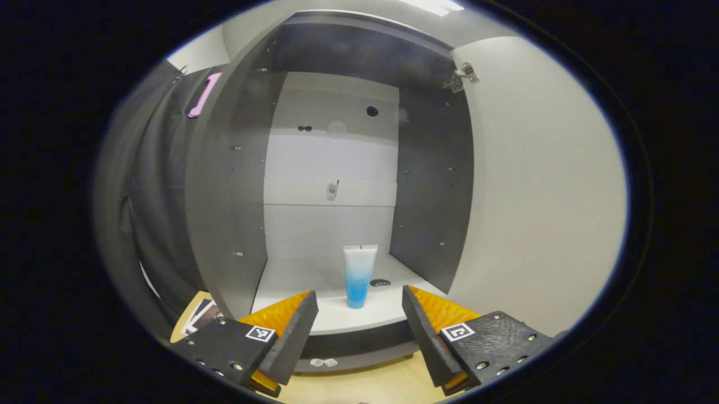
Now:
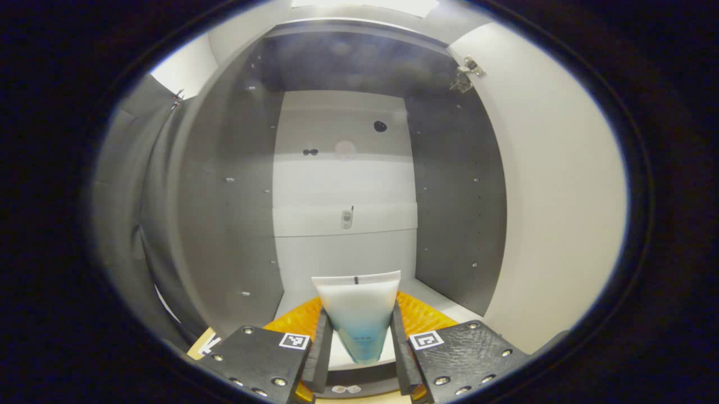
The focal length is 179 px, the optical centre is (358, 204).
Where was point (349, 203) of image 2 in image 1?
[335, 177]
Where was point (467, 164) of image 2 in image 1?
[445, 154]
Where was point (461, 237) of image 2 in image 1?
[432, 217]
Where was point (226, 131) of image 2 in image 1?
[239, 106]
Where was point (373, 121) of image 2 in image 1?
[366, 106]
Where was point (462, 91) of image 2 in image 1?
[454, 91]
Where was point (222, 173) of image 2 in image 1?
[232, 142]
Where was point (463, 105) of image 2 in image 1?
[451, 103]
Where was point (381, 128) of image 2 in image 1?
[373, 113]
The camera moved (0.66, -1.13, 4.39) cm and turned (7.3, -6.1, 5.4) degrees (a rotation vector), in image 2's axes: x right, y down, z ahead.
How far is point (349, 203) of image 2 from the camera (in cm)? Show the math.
Match in image 1: (335, 177)
Lens distortion: small
Without the rotation = (335, 177) rotated by (-7.3, 6.1, -5.4) degrees = (353, 201)
Disparity in x = 353 - 349 = 4 px, too small to triangulate
Depth: about 43.6 cm
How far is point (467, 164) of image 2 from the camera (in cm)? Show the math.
Match in image 1: (445, 154)
Lens distortion: too large to triangulate
Depth: about 27.8 cm
